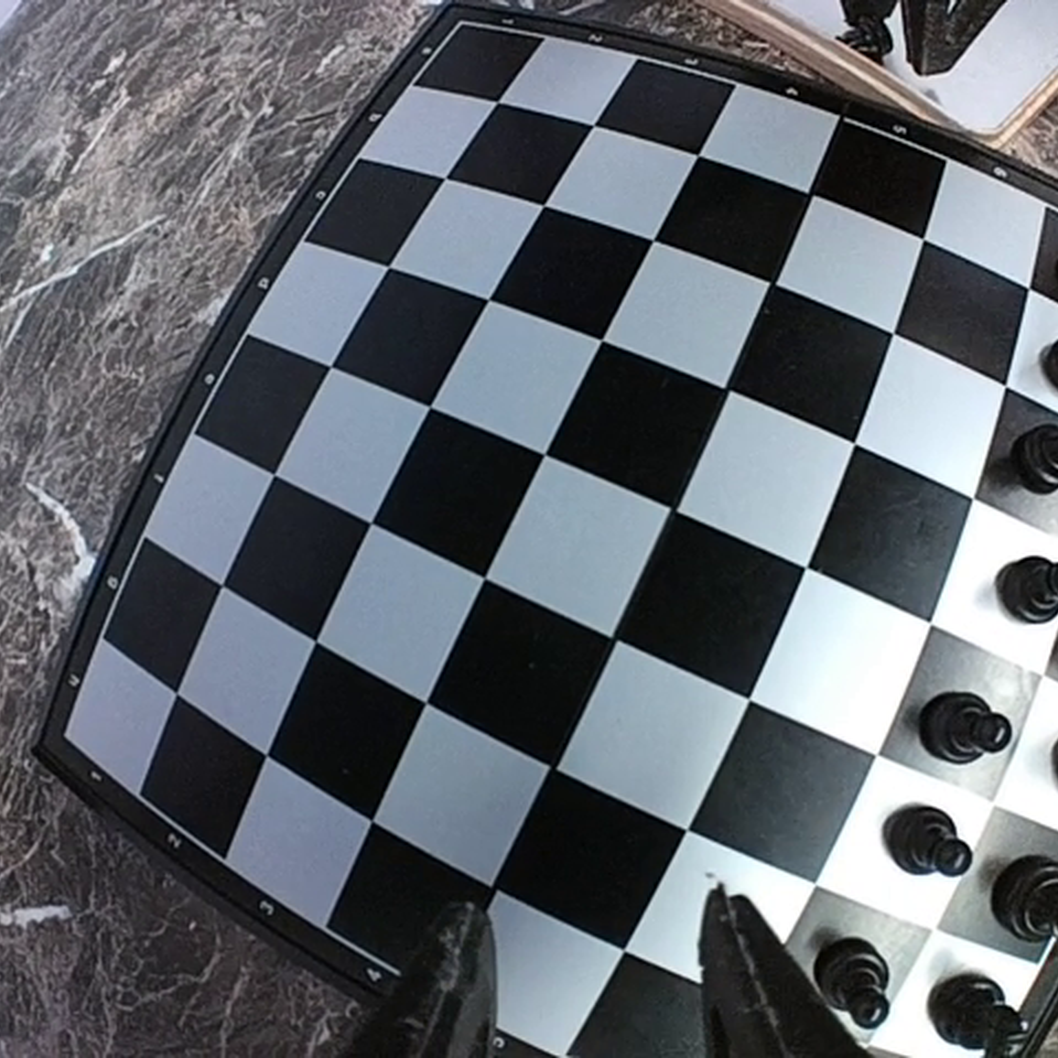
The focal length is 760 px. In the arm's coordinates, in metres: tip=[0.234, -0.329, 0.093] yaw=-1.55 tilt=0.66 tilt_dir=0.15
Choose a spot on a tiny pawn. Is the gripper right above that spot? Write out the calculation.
Tiny pawn: at (1032, 585)
Spot straight below the gripper: (628, 847)
Offset right in the image ~ 0.092 m
Offset up in the image ~ 0.052 m
Image right, in the arm's axes = (cos(yaw), sin(yaw)) = (cos(-1.55), sin(-1.55)) = (0.021, -1.000)
Image up, in the arm's axes = (-sin(yaw), cos(yaw)) = (1.000, 0.021)
Move = offset right * image right + offset up * image up = 0.092 * (0.021, -1.000) + 0.052 * (1.000, 0.021) = (0.054, -0.091) m
Goal = tip + move = (0.234, -0.329) + (0.054, -0.091) = (0.288, -0.420) m
Length of the move = sqrt(0.054**2 + (-0.091)**2) = 0.106 m
Lined up (within 0.02 m)? 0.106 >= 0.02, so no
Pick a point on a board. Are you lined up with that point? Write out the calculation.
Board: at (571, 523)
Spot straight below the gripper: (628, 847)
Offset right in the image ~ -0.010 m
Offset up in the image ~ 0.073 m
Image right, in the arm's axes = (cos(yaw), sin(yaw)) = (cos(-1.55), sin(-1.55)) = (0.021, -1.000)
Image up, in the arm's axes = (-sin(yaw), cos(yaw)) = (1.000, 0.021)
Move = offset right * image right + offset up * image up = -0.010 * (0.021, -1.000) + 0.073 * (1.000, 0.021) = (0.073, 0.012) m
Goal = tip + move = (0.234, -0.329) + (0.073, 0.012) = (0.307, -0.317) m
Length of the move = sqrt(0.073**2 + 0.012**2) = 0.074 m
Lined up (within 0.02 m)? 0.074 >= 0.02, so no
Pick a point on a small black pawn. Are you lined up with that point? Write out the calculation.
Small black pawn: at (959, 728)
Spot straight below the gripper: (628, 847)
Offset right in the image ~ 0.071 m
Offset up in the image ~ 0.023 m
Image right, in the arm's axes = (cos(yaw), sin(yaw)) = (cos(-1.55), sin(-1.55)) = (0.021, -1.000)
Image up, in the arm's axes = (-sin(yaw), cos(yaw)) = (1.000, 0.021)
Move = offset right * image right + offset up * image up = 0.071 * (0.021, -1.000) + 0.023 * (1.000, 0.021) = (0.024, -0.071) m
Goal = tip + move = (0.234, -0.329) + (0.024, -0.071) = (0.258, -0.400) m
Length of the move = sqrt(0.024**2 + (-0.071)**2) = 0.075 m
Lined up (within 0.02 m)? 0.075 >= 0.02, so no
